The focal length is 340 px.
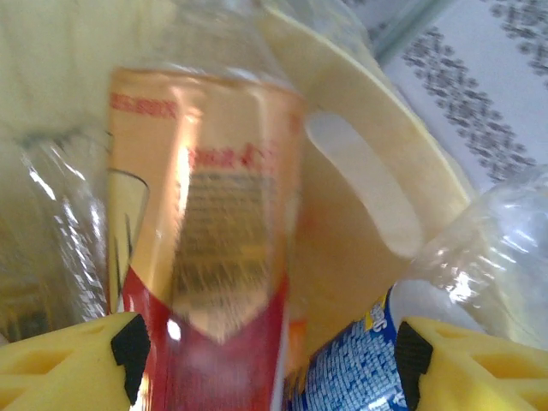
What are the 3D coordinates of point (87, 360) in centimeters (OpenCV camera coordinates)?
(-3.6, 3.0, 6.6)

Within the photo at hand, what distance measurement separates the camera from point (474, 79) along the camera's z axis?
0.490 meters

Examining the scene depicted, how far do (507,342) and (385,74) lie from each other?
0.601 m

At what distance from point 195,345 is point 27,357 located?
0.047 m

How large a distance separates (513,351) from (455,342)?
0.011 meters

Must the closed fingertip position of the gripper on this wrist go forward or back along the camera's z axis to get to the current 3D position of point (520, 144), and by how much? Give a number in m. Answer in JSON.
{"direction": "forward", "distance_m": 0.397}

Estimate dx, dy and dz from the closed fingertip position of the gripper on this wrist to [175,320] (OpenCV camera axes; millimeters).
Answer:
(-29, 0, 10)

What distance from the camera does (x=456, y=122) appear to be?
0.544m

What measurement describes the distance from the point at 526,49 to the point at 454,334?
0.508 m

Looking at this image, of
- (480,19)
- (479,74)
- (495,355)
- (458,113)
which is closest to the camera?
(495,355)

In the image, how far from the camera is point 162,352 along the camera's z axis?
0.104 metres

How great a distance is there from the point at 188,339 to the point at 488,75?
1.810 ft

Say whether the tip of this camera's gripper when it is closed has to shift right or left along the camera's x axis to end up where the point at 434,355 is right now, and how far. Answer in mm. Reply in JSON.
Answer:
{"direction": "right", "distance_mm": 36}

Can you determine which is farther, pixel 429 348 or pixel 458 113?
pixel 458 113

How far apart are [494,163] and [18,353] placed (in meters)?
0.630

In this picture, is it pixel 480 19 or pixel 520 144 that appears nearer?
pixel 480 19

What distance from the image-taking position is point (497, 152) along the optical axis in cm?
52.0

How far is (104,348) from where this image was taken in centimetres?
7.2

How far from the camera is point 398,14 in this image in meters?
0.470

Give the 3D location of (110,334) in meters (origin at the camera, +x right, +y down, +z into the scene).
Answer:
(-0.036, 0.029, 0.076)

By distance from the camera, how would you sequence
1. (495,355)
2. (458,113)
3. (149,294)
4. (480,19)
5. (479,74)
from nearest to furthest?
(495,355)
(149,294)
(480,19)
(479,74)
(458,113)

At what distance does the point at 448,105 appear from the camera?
1.771 feet

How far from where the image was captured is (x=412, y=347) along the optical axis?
0.085 meters

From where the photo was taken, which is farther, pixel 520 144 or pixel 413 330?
pixel 520 144

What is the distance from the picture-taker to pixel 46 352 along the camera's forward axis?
70 millimetres

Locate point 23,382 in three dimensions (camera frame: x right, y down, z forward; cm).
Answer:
(-4.3, 3.0, 5.8)

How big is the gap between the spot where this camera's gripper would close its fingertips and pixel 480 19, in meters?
0.535
